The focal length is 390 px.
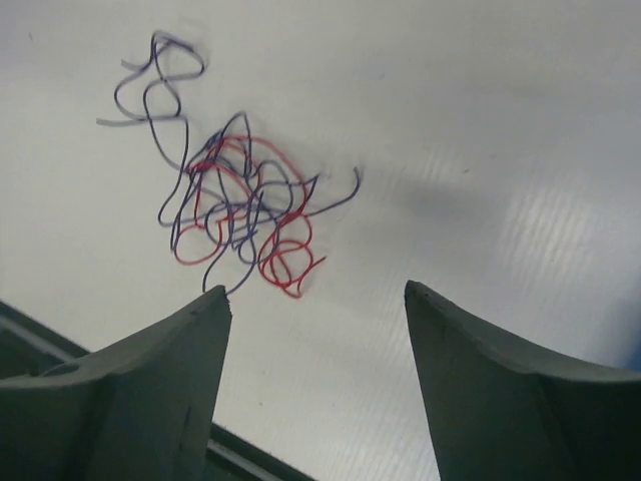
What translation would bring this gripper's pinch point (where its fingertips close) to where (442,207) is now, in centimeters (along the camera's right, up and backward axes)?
(7.5, 4.1, -9.0)

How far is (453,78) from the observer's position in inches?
8.84

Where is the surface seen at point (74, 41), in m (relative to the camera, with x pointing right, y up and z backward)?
(-0.205, 0.169, -0.321)

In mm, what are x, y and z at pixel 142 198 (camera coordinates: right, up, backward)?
(-148, 39, -322)

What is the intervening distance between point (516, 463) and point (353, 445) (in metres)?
0.24

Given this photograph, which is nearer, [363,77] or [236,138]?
[363,77]

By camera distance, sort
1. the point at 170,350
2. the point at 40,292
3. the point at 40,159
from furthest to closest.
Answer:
the point at 40,292, the point at 40,159, the point at 170,350

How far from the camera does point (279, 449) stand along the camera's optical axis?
316 mm

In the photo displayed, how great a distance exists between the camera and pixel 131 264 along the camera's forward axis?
339 millimetres

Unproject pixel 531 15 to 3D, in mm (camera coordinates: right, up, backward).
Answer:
(112, 123, -206)

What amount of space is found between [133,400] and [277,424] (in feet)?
0.87

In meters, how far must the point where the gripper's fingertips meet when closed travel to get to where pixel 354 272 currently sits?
0.12

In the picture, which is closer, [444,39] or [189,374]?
[189,374]

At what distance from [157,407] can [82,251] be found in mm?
333

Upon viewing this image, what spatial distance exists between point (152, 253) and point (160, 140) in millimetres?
93

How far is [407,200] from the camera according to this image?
0.25m

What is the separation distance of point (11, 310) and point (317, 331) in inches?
13.95

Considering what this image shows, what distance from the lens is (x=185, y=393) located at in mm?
100

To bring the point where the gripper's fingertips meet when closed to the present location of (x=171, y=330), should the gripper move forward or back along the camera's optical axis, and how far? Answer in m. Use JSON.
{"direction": "back", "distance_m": 0.051}

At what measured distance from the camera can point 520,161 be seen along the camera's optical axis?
22.0cm

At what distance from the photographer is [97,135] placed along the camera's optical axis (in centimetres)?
32.9

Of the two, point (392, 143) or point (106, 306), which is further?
point (106, 306)

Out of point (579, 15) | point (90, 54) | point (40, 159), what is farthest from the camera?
point (40, 159)

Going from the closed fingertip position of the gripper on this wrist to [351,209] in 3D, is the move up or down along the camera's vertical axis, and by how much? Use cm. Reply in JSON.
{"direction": "up", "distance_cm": 4.1}

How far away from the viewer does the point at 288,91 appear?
0.858ft

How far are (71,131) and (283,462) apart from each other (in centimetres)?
33.5

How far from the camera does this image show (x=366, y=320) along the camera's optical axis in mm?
269
